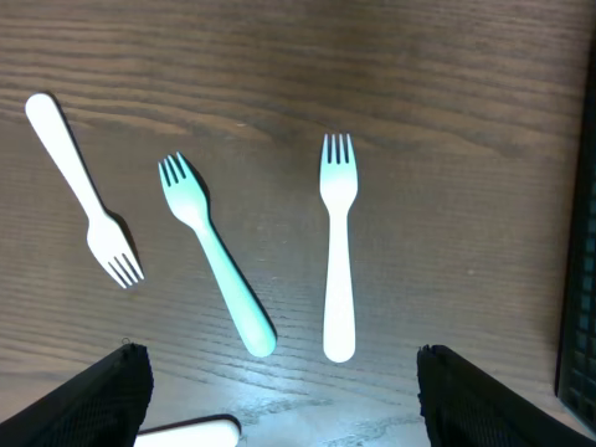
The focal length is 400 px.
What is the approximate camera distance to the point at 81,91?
0.29 metres

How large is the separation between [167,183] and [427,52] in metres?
0.21

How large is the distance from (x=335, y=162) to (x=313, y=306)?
10.3 centimetres

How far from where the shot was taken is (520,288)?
287 mm

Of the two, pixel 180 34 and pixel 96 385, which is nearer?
pixel 96 385

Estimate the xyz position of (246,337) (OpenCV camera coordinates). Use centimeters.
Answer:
(-3.7, 8.0, 28.3)

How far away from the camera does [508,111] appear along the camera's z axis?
11.40 inches

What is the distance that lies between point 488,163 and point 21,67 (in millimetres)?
353

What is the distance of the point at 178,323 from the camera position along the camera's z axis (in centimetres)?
29.0

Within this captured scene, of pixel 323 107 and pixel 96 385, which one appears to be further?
pixel 323 107

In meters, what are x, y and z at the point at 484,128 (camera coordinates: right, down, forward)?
(0.132, -0.067, 0.290)

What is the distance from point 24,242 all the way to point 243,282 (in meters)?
0.17

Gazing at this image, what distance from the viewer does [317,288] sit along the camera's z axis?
28.9cm

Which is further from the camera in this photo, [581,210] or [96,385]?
[581,210]

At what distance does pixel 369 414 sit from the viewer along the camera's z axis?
287mm

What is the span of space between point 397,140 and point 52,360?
30.1 centimetres

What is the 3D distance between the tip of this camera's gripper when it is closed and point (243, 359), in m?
0.21

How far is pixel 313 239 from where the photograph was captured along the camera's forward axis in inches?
11.42

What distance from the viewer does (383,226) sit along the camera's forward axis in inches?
11.40

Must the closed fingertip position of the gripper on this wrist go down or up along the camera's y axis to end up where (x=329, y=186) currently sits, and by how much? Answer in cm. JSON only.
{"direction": "up", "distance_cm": 5.9}

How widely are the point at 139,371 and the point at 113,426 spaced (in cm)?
1.6

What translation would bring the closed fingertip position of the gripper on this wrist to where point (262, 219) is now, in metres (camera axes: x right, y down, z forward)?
(-0.021, -0.037, 0.196)

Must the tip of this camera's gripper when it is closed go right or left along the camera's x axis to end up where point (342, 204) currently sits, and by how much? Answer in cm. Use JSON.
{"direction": "right", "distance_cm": 3.5}

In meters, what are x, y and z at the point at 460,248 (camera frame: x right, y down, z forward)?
(0.114, 0.018, 0.288)

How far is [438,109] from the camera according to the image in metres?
0.29
